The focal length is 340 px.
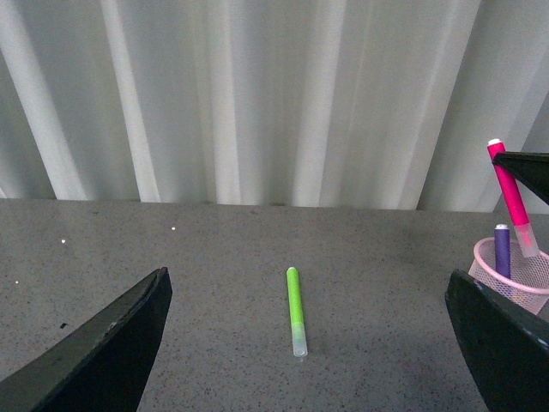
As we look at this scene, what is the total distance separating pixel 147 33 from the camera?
1.622 ft

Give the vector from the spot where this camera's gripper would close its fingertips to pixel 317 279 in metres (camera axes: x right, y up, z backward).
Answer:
(0.053, -0.075, -0.383)

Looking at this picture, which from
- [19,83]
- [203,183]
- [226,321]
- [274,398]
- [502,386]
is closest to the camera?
[502,386]

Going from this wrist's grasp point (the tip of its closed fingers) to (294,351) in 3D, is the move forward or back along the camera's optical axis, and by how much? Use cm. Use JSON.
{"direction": "forward", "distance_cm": 27.9}

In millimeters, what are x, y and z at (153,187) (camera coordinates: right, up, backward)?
(-223, 43, -629)

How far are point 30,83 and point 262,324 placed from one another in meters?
0.497

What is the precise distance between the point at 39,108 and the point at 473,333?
649mm

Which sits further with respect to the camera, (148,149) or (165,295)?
(148,149)

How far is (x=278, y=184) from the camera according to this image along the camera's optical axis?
677 millimetres

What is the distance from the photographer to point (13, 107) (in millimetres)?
580

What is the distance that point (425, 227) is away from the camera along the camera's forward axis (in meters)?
0.613

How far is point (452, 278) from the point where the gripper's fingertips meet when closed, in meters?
0.043

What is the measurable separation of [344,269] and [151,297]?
0.448 meters

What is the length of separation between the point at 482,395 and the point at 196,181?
642 millimetres

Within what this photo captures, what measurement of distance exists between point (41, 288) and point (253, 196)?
36.3cm

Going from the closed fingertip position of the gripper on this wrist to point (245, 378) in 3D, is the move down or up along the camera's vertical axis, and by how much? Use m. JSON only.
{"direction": "down", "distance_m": 0.152}

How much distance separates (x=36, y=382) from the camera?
2.31 inches

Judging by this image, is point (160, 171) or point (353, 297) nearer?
point (353, 297)

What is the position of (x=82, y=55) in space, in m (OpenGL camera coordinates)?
(-0.302, 0.246, -0.536)

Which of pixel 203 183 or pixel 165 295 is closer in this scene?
pixel 165 295

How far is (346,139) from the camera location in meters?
0.605

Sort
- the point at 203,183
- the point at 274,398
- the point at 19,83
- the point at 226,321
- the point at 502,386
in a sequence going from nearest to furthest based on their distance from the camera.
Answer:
the point at 502,386, the point at 274,398, the point at 226,321, the point at 19,83, the point at 203,183

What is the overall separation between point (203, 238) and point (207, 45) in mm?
299

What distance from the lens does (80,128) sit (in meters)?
0.587

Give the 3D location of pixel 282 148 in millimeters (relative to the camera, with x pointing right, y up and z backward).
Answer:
(16, 116, -634)

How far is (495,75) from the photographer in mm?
537

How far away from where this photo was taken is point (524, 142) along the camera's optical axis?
0.610 metres
